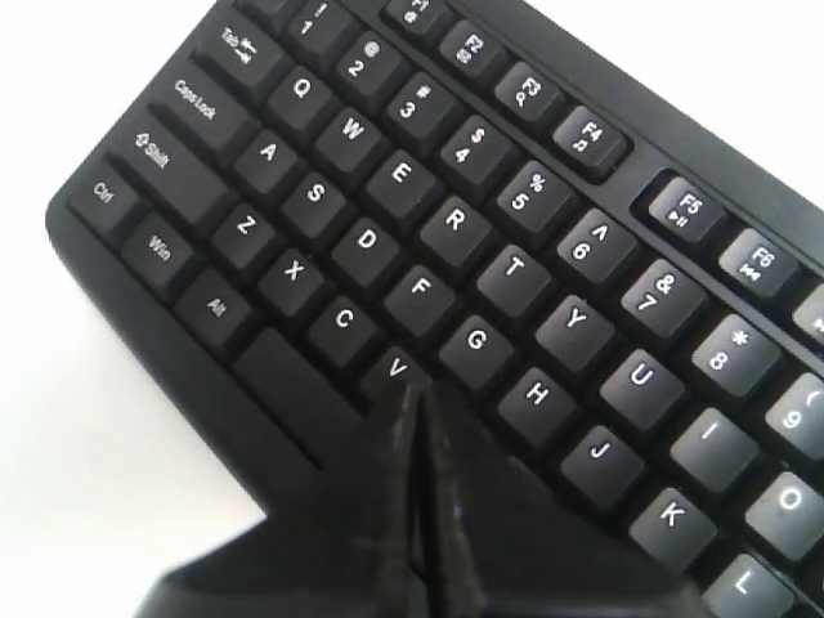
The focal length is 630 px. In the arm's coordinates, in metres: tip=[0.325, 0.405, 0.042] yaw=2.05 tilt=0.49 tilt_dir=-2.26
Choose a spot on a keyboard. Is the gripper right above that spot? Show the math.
Keyboard: at (353, 198)
Spot straight below the gripper: (444, 435)
Error right in the image ≈ -0.026 m
Error up in the image ≈ 0.060 m
Image right, in the arm's axes = (cos(yaw), sin(yaw)) = (cos(2.05), sin(2.05)) = (-0.461, 0.887)
Image up, in the arm's axes = (-sin(yaw), cos(yaw)) = (-0.887, -0.461)
Move = error right * image right + error up * image up = -0.026 * (-0.461, 0.887) + 0.060 * (-0.887, -0.461) = (-0.041, -0.051) m
Target = tip + move = (0.325, 0.405) + (-0.041, -0.051) = (0.284, 0.354) m
Distance to move = sqrt((-0.041)^2 + (-0.051)^2) = 0.065 m
Lined up (within 0.02 m)? 0.065 >= 0.02, so no
